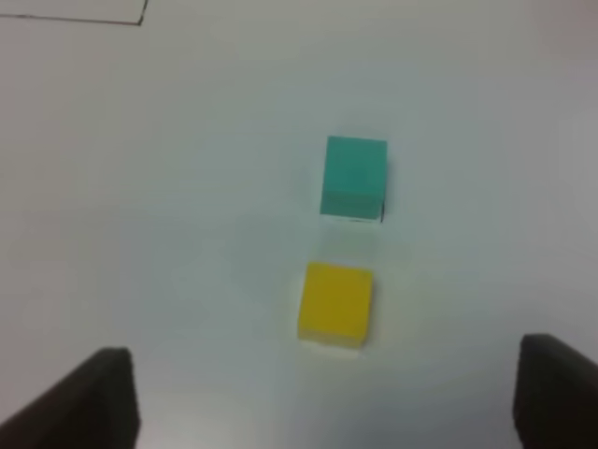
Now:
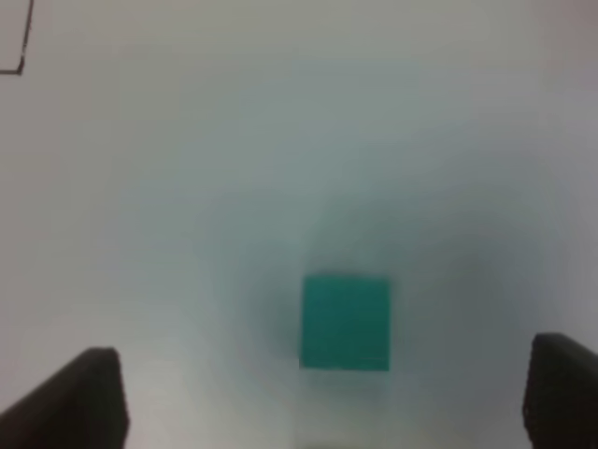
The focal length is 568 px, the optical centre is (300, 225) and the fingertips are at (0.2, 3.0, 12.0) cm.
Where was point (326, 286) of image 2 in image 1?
[343, 143]
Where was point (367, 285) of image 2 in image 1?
[371, 144]
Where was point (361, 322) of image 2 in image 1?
[365, 167]
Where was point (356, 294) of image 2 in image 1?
[363, 149]
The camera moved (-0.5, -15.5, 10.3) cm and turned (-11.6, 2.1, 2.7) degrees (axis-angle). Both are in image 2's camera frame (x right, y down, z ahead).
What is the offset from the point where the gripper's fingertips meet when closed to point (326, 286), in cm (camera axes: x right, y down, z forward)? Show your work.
Match in image 1: (343, 143)
Lens distortion: small
Corrected for the turn = (343, 143) rotated by (11.6, -2.1, -2.7) degrees = (317, 19)
Disparity in y = 19 - 286 = -267 px
Pixels from centre = 19 - 225 = -206 px
Depth = (focal length · move down - pixels from centre · move ahead) / disparity = (568 · (-15.5) - (-206) · 10.3) / (-267) = (-8804 - (-2121.8)) / (-267) = -6682.2 / (-267) = 25.0 cm
Right of the camera = (x - centre x) · depth / focal length = (326 - 300) · 25.0 / 568 = 1.1 cm
Down from the camera = (y - centre y) · depth / focal length = (286 - 225) · 25.0 / 568 = 2.7 cm
Offset = (right, down, depth) - fingertips = (1.1, 2.7, 25.0) - (0.2, 3.0, 12.0) = (0.9, -0.3, 13.0) cm
Between the fingers? no
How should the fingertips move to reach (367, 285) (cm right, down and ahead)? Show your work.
Match in image 1: (371, 144)
Lens distortion: small
Corrected for the turn = (371, 144) rotated by (11.6, -2.1, -2.7) degrees = (346, 19)
Disparity in y = 19 - 285 = -266 px
Pixels from centre = 19 - 225 = -206 px
Depth = (focal length · move down - pixels from centre · move ahead) / disparity = (568 · (-15.5) - (-206) · 10.3) / (-266) = (-8804 - (-2121.8)) / (-266) = -6682.2 / (-266) = 25.1 cm
Right of the camera = (x - centre x) · depth / focal length = (367 - 300) · 25.1 / 568 = 3.0 cm
Down from the camera = (y - centre y) · depth / focal length = (285 - 225) · 25.1 / 568 = 2.7 cm
Offset = (right, down, depth) - fingertips = (3.0, 2.7, 25.1) - (0.2, 3.0, 12.0) = (2.8, -0.3, 13.1) cm
Between the fingers? no
